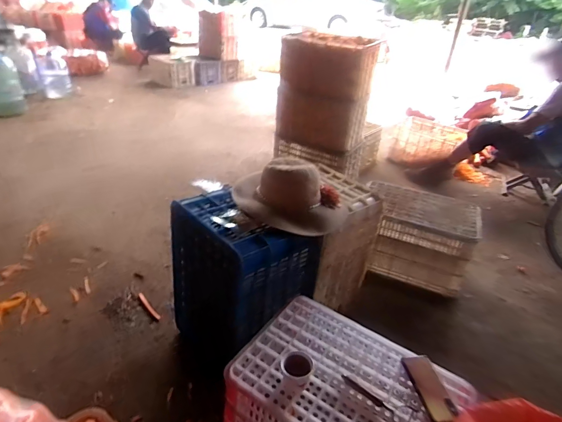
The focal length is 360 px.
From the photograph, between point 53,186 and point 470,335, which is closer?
point 470,335

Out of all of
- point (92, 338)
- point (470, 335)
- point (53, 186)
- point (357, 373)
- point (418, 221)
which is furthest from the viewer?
point (53, 186)

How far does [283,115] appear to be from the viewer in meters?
2.102

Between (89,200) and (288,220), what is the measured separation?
1.448 metres

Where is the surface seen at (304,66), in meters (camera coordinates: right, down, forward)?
(0.125, -0.754, 1.889)

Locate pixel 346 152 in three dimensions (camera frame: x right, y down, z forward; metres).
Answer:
(0.381, -0.340, 2.085)

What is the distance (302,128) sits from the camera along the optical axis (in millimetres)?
2078

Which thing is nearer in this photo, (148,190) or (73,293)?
(73,293)

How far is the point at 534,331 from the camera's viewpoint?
146.5cm

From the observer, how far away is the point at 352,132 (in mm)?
2094

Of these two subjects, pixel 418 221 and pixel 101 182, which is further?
pixel 101 182

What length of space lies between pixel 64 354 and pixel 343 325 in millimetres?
879

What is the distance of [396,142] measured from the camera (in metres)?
2.552

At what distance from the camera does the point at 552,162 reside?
1.554 meters

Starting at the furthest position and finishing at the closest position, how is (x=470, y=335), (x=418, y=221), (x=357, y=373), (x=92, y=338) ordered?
(x=418, y=221), (x=470, y=335), (x=92, y=338), (x=357, y=373)

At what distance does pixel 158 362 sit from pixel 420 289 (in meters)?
1.061

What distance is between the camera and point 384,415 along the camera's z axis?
76.8cm

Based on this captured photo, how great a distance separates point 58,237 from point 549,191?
7.305ft

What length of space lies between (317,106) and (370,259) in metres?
0.896

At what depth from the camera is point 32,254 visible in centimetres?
151.2

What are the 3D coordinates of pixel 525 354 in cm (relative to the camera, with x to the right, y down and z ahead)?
(84.6, 49.7, 124.9)

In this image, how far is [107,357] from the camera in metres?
1.138

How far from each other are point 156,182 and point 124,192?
0.621 feet
